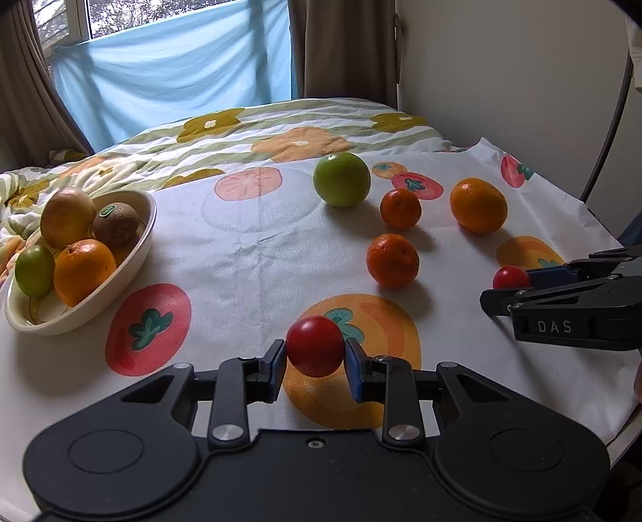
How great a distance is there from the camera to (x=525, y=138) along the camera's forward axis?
0.664 m

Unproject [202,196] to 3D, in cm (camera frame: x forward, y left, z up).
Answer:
(31.7, 13.1, 9.4)

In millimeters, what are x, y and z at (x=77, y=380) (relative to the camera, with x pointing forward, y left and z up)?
(163, 180, -77)

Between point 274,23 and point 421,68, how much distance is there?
2.495 ft

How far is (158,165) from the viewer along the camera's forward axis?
85.0cm

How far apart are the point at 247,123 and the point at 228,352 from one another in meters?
1.016

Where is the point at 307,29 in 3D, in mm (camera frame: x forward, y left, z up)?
(1014, 38, 1135)

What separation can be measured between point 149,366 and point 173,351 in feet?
0.069

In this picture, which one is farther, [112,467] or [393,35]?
[393,35]

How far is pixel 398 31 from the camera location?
100.7 cm

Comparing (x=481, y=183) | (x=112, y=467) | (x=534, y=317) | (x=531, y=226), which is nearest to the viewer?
(x=112, y=467)

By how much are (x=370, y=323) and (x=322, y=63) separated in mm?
1422

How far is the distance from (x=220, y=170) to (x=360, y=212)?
0.587m

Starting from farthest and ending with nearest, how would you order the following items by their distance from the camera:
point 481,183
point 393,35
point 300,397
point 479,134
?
point 393,35 > point 479,134 > point 481,183 > point 300,397

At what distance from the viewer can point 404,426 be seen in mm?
64

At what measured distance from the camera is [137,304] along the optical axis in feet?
0.694

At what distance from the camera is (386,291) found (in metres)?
0.212

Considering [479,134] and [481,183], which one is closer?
[481,183]

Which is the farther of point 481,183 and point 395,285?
point 481,183

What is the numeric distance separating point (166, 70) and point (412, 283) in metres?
1.598

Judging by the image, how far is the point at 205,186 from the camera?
33.4 centimetres

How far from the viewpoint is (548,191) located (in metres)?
0.247

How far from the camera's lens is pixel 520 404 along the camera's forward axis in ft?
0.208
